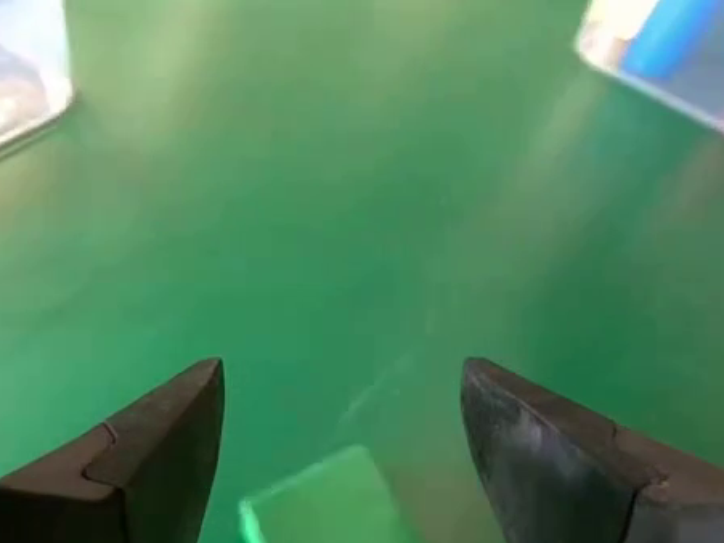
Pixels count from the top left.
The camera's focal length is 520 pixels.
Input: Gripper-frame vertical error to the small green block seen at x=321, y=514?
1. 1 inch down 2. 1 inch up
Output: 1
